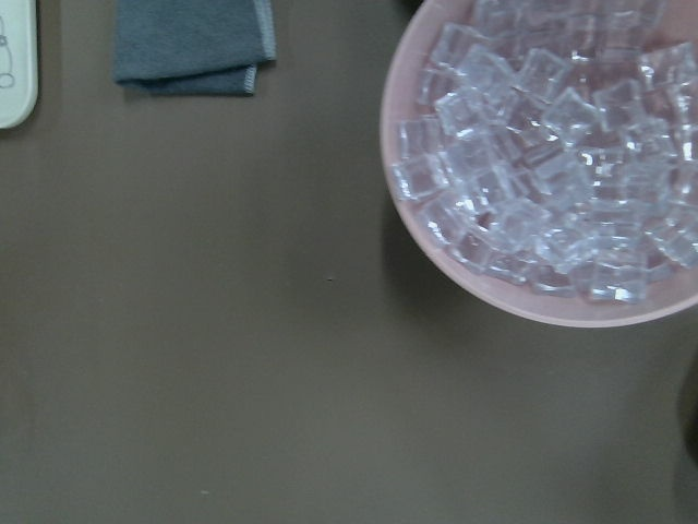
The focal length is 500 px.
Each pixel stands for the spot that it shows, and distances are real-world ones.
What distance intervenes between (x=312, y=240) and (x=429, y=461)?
0.184 m

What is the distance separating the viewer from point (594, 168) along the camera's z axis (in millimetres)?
304

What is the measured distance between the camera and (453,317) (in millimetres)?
361

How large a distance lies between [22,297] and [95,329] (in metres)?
0.078

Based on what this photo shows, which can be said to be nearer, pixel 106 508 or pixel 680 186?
pixel 680 186

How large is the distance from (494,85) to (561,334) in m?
0.171

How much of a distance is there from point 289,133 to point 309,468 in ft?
0.845

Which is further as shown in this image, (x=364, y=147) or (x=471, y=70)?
(x=364, y=147)

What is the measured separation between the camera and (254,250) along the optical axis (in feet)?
1.281

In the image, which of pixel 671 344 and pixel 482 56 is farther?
pixel 671 344

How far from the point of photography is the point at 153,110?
1.318 feet

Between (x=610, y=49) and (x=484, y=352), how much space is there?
0.208m

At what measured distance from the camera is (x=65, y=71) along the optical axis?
41.7cm

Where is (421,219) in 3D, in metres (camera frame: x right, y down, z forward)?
(0.042, -0.024, 0.296)

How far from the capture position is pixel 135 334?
0.418m

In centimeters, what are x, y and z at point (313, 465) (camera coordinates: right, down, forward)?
(-2.9, 15.9, 39.1)

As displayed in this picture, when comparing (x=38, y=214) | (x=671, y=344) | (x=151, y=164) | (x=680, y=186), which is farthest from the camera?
(x=38, y=214)

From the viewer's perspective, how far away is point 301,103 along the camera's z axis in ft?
1.227

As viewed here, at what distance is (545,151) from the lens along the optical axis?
12.21 inches

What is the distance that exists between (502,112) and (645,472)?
25.8 centimetres

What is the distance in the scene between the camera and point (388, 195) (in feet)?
1.197

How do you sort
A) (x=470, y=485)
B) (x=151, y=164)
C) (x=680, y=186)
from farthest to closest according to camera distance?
(x=151, y=164)
(x=470, y=485)
(x=680, y=186)

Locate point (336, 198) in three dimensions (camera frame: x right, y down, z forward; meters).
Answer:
(-0.010, -0.046, 0.374)
